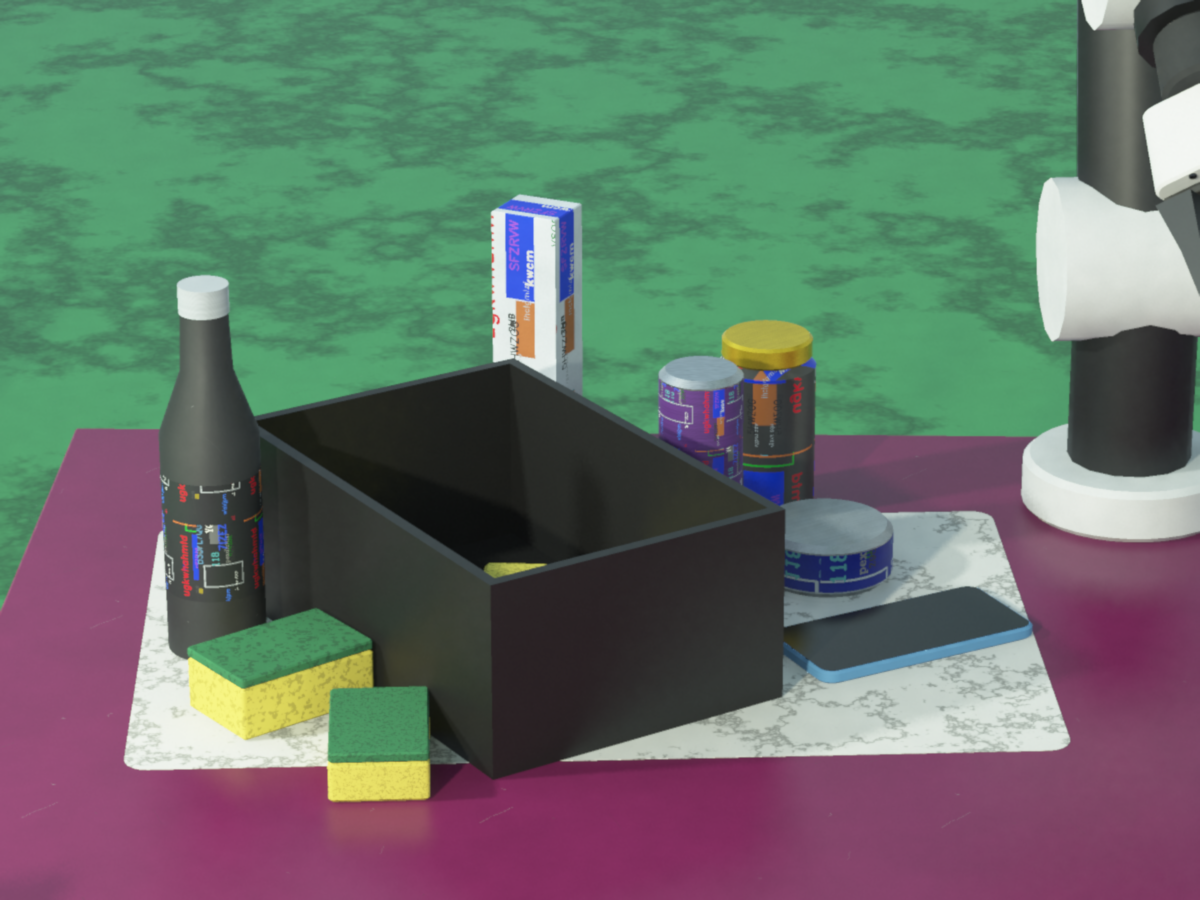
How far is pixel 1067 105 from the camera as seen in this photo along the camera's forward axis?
5550mm

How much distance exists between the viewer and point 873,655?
2.376m

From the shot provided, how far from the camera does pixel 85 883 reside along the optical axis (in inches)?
83.79

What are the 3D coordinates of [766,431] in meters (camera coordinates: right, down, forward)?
(0.108, -0.012, 2.563)

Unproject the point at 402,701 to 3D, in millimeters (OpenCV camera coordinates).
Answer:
(-113, 144, 2267)

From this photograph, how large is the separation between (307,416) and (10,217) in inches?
107.38

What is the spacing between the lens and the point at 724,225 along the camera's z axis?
199.38 inches

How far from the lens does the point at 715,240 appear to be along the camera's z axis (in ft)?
16.434

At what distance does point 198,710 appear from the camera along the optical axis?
7.615 feet

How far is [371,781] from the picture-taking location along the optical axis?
2.210 meters

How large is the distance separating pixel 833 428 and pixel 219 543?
2105mm

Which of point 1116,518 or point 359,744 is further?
point 1116,518

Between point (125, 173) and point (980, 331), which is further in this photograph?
point (125, 173)

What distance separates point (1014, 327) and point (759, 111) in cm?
92.1

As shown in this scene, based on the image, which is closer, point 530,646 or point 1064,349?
point 530,646

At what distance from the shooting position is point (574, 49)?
19.089 ft

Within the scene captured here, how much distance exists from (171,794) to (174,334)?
2503mm
